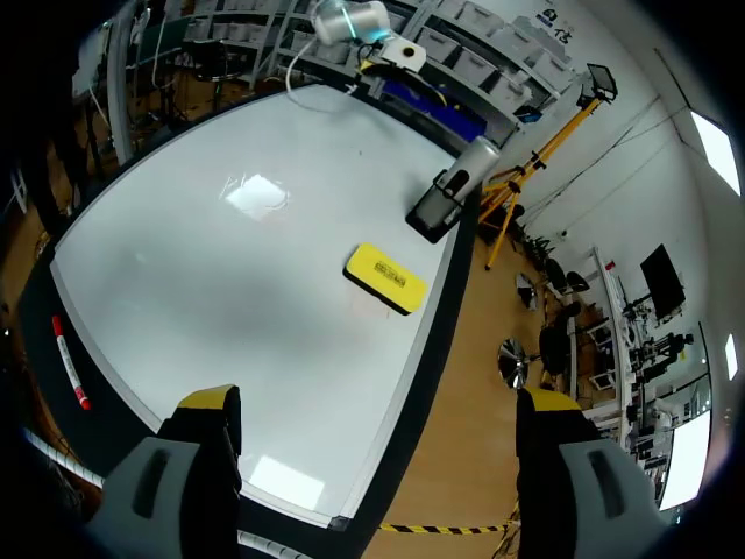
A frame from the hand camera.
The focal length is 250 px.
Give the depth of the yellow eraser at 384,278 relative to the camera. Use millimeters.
316 millimeters

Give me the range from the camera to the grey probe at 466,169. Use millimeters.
319 millimeters

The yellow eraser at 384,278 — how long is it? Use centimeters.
11.5 centimeters

